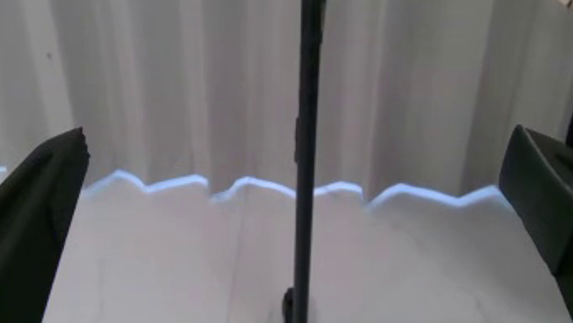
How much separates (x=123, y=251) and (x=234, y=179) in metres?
0.370

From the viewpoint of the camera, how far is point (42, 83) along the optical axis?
1.334 m

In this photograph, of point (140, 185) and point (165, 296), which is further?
point (140, 185)

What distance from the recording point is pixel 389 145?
143.3cm

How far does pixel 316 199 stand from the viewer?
1459mm

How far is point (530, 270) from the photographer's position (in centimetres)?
125.8

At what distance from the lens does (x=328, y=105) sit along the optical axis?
54.70 inches

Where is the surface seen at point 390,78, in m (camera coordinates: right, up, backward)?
(0.252, 0.203, -1.348)

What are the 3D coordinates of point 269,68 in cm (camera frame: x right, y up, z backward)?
(-4.2, 23.0, -134.8)

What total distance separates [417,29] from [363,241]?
516 mm

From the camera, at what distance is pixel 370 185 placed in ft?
4.764

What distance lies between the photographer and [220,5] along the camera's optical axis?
1263mm

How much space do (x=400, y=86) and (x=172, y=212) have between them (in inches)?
25.58

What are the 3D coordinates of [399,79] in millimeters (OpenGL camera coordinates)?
(274, 200, -1355)

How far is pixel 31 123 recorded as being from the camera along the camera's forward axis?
138.6 centimetres

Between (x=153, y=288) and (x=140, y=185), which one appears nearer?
(x=153, y=288)

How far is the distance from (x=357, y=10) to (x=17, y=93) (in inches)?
34.01

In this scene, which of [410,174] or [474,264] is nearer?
[474,264]

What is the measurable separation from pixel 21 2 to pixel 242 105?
0.583 meters

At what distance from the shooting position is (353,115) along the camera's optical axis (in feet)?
4.616

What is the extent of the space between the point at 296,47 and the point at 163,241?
559 mm
